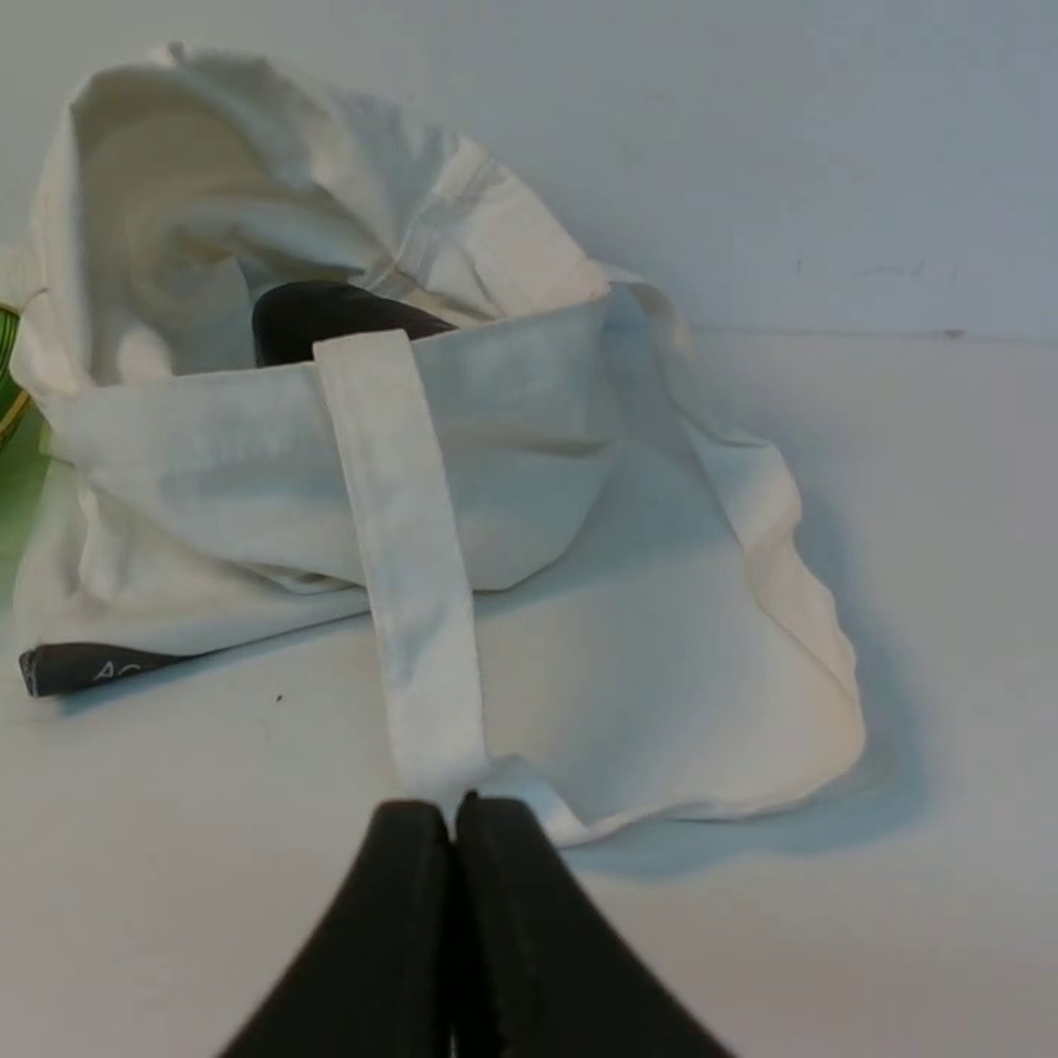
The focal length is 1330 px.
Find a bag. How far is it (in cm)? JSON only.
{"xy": [351, 440], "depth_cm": 32.7}
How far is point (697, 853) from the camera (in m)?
0.319
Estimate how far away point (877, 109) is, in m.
0.504
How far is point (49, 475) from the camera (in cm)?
43.2
